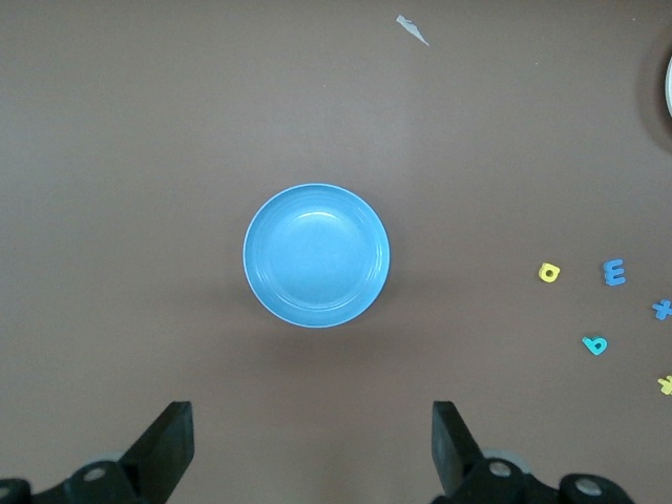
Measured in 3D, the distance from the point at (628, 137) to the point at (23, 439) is 0.980 m.
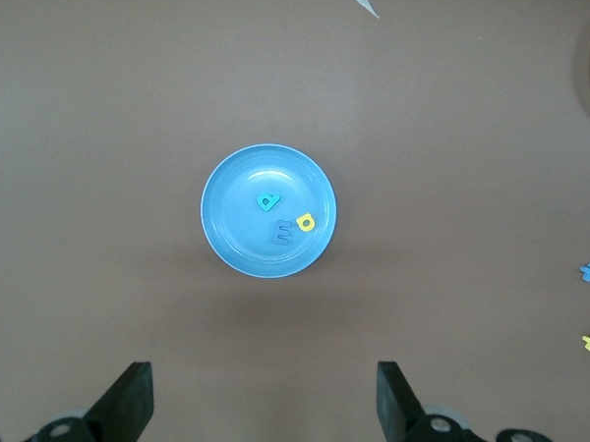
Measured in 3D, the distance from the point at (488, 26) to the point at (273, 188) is 0.385 m.
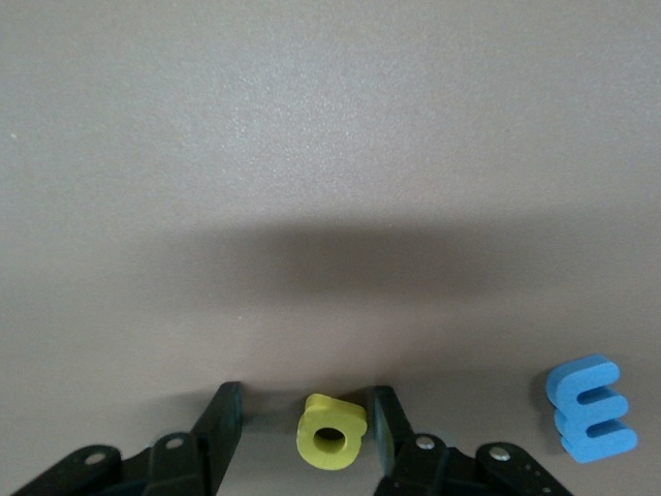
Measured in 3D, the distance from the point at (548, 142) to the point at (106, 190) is 0.156 m.
